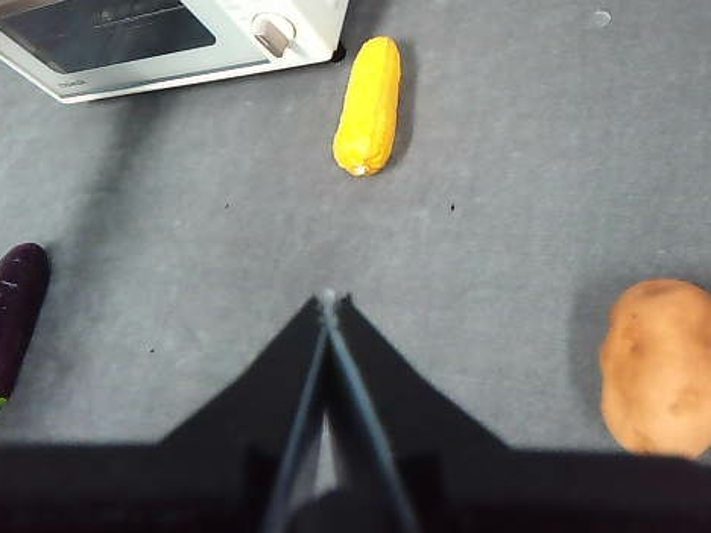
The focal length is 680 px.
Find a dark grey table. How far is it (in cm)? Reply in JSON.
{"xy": [505, 122], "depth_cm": 50.7}
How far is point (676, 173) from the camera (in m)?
0.427
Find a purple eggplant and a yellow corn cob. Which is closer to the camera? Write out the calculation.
Purple eggplant: pixel (11, 327), depth ≈ 63.0 cm
Yellow corn cob: pixel (368, 105), depth ≈ 53.2 cm
Comparison: 53.2 < 63.0
Closer to the camera: yellow corn cob
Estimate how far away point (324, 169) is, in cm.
57.3
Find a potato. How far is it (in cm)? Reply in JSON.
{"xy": [670, 369], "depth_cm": 32.5}
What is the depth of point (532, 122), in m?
0.496
